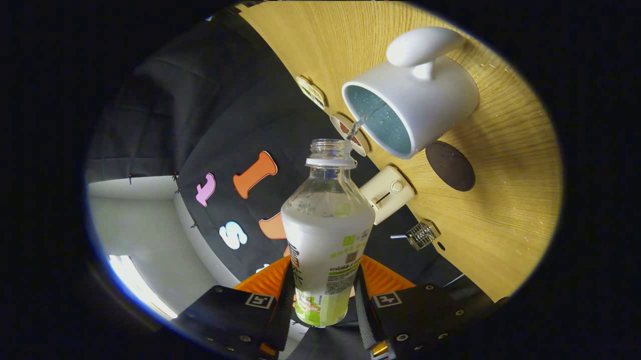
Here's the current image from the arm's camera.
In the real scene, the spot at (262,122) and the dark round coaster at (449,166) are separated by 88.6 cm, point to point.
The estimated depth of the dark round coaster at (449,166) from the camera is 19.1 cm.
The 3D distance between the white cup at (426,100) and the spot at (252,272) comes to 122.8 cm.
The camera depth at the white cup at (426,100) is 6.2 cm.
In terms of distance to the camera, between the spot at (252,272) and the spot at (256,79) the larger belongs to the spot at (252,272).
The spot at (262,122) lies at roughly 79.7 cm from the camera.
Looking through the camera, the spot at (281,156) is about 77.4 cm away.
